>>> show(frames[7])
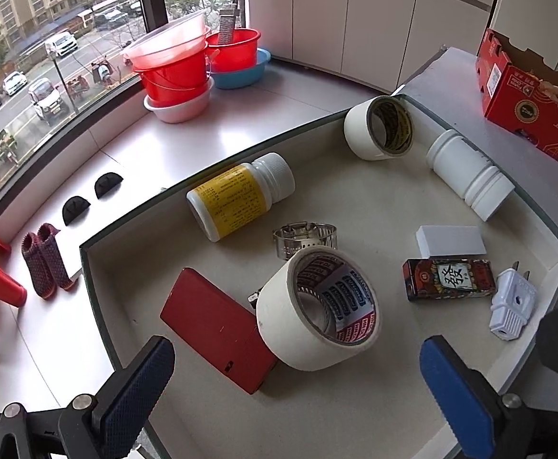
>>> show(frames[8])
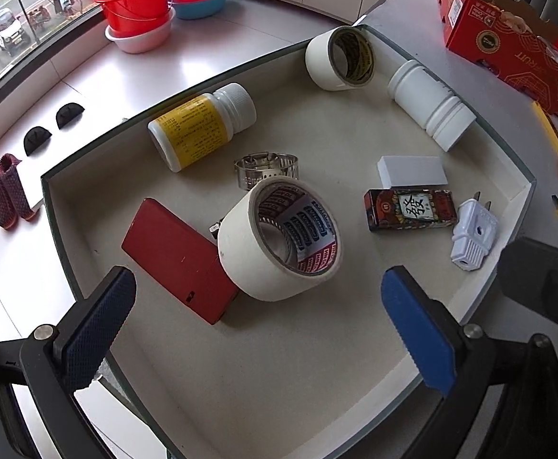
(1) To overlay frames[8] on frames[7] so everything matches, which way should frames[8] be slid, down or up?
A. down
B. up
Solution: A
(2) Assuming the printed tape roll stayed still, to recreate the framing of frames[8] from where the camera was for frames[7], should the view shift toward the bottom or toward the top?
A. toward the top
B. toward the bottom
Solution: B
